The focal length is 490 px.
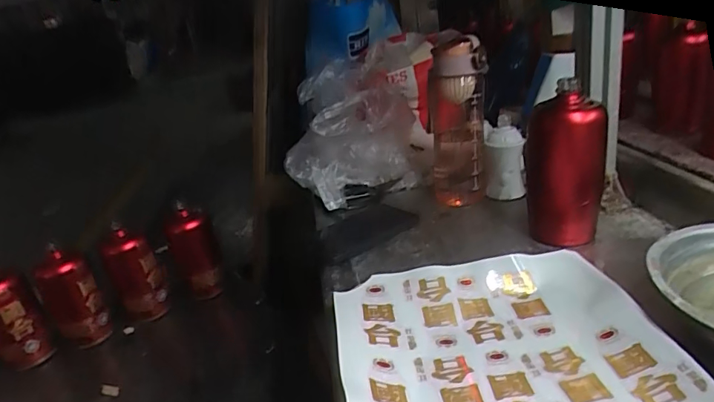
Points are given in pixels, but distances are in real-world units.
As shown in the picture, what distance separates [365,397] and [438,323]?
0.129m

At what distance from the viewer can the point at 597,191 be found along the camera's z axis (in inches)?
22.32

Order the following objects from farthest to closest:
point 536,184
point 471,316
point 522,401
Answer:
1. point 536,184
2. point 471,316
3. point 522,401

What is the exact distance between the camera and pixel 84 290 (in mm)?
812

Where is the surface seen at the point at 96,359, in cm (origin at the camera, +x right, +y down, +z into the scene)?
(-44.9, 27.3, 83.9)

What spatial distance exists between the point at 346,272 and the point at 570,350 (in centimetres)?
26.3

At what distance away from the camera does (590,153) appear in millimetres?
554

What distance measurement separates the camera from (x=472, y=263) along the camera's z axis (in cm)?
52.1

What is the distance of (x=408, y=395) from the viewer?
39.0 centimetres

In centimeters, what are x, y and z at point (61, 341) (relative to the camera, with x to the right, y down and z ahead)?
(-50.0, 23.8, 82.6)

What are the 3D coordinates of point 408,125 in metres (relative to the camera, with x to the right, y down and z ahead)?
(0.095, -0.138, 0.893)

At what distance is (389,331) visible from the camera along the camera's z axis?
45.6 cm

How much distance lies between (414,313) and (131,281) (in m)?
0.582

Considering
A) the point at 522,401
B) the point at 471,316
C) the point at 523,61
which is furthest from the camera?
the point at 523,61

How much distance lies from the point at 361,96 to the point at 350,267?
0.990 feet

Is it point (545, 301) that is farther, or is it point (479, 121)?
point (479, 121)

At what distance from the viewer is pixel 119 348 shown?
0.849m

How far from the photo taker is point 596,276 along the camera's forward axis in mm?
476

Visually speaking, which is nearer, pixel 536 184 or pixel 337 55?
pixel 536 184

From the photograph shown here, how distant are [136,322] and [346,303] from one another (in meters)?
0.552

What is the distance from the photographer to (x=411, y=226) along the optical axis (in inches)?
26.52

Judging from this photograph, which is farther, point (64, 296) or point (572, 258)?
point (64, 296)

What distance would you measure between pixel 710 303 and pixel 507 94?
0.698m
